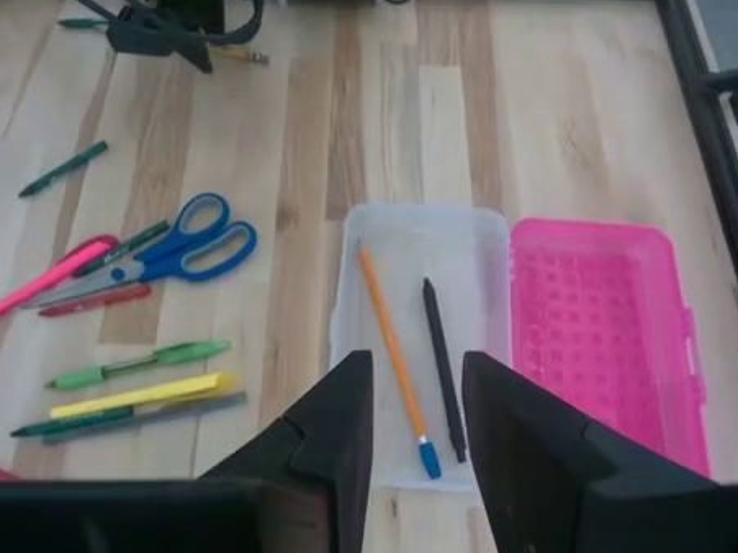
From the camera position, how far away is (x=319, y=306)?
43.7cm

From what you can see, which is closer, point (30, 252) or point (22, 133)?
point (30, 252)

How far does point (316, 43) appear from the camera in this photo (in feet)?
1.814

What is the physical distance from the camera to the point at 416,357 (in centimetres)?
41.8

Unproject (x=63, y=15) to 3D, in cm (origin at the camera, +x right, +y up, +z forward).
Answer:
(-32.6, 27.8, 56.1)

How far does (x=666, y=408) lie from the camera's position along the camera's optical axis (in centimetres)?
40.2

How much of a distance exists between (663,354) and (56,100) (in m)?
0.594

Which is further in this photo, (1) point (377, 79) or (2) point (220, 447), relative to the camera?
(1) point (377, 79)

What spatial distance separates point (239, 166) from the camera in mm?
490

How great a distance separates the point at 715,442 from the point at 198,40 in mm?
538

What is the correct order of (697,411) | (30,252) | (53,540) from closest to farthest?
1. (53,540)
2. (697,411)
3. (30,252)

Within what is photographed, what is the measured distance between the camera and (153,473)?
0.382 m

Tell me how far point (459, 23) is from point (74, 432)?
53.1 centimetres

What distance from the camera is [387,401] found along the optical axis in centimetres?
40.5

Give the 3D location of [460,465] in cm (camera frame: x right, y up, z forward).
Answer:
(6.7, -13.8, 38.5)

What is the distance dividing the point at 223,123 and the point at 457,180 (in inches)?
9.03

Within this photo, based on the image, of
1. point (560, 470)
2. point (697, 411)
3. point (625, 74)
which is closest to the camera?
point (560, 470)

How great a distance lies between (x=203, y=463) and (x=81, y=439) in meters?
0.094

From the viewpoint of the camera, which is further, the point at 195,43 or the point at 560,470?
the point at 195,43

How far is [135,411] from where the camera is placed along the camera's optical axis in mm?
398

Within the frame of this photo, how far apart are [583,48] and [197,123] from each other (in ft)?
1.329

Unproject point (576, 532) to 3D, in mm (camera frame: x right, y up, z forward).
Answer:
(24, -29, 60)

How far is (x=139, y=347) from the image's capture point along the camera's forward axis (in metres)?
0.419
